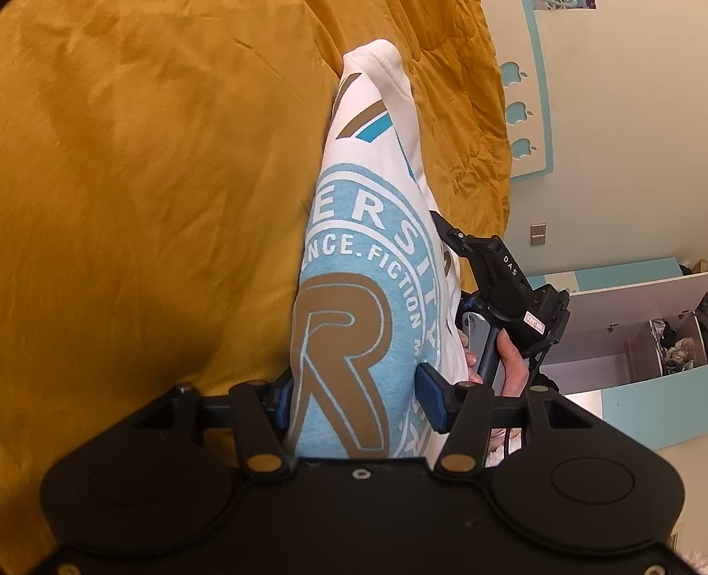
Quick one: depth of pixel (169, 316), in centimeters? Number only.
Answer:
9.1
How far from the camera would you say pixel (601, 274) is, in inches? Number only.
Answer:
65.0
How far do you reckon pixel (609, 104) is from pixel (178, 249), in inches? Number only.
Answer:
60.9
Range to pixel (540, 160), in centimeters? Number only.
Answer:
117.8
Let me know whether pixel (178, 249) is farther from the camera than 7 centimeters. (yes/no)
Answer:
yes
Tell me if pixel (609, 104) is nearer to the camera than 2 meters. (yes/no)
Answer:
yes
